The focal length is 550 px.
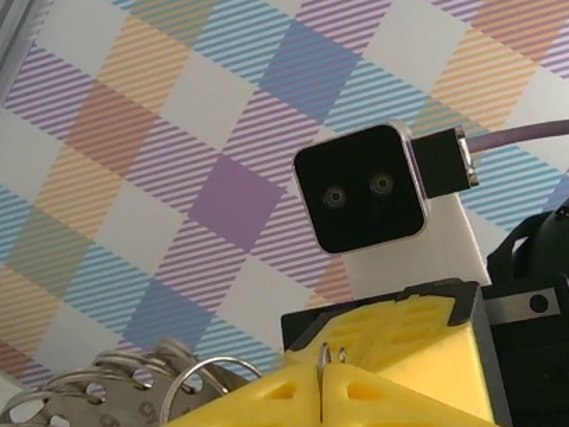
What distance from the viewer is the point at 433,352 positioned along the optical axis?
4.57 inches

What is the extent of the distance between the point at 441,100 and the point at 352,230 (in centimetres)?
44.7

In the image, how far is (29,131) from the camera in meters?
0.682

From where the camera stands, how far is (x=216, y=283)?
2.203 ft

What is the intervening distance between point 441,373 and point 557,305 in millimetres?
81

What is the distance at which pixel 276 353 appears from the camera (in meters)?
0.672

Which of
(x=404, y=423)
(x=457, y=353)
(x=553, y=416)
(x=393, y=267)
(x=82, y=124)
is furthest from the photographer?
(x=82, y=124)

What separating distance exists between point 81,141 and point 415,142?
56.9 centimetres

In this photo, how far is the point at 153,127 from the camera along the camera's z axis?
0.658 m

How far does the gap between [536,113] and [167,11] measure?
1.432 feet

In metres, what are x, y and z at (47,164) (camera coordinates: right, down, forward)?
(-0.289, -0.060, 0.685)

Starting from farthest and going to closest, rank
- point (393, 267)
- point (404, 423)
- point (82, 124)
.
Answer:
point (82, 124)
point (393, 267)
point (404, 423)

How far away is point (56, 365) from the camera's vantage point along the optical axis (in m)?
0.719

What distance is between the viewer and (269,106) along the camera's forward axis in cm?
63.2

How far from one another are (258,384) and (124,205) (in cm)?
62.4

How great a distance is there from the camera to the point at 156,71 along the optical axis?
647mm

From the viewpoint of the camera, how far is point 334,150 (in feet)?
0.646

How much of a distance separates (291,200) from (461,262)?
0.455 metres

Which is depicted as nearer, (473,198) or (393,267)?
(393,267)

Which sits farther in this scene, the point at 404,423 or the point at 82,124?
the point at 82,124

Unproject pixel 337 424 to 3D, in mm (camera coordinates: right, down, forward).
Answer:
(7, 27, 71)

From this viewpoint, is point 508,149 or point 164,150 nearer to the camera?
point 508,149

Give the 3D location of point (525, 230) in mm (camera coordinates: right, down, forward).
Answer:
(119, 8, 264)
